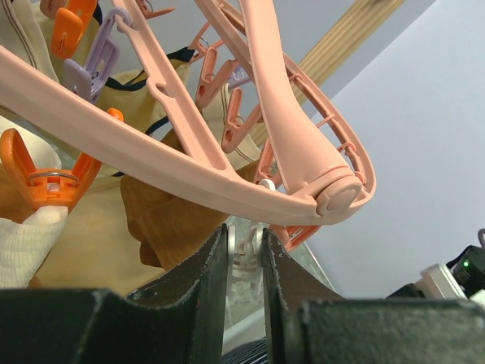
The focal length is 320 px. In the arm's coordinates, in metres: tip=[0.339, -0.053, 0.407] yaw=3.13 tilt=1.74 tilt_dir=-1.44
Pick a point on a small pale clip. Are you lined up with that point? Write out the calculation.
Small pale clip: pixel (244, 248)
Spot straight below the gripper: (246, 235)
Error right in the image ≈ 0.001 m
Error up in the image ≈ -0.006 m
Image right, in the arm's axes = (cos(yaw), sin(yaw)) = (cos(3.13), sin(3.13)) = (-1.000, 0.012)
Image up, in the arm's axes = (-sin(yaw), cos(yaw)) = (-0.012, -1.000)
Move = error right × image right + error up × image up = 0.001 × (-1.000, 0.012) + (-0.006) × (-0.012, -1.000) = (-0.001, 0.006) m
New position = tip + move = (0.339, -0.053) + (-0.001, 0.006) = (0.338, -0.047) m
Length of the move = √((-0.001)² + 0.006²) = 0.006 m
Lined up (within 0.02 m)? 0.006 < 0.02, so yes
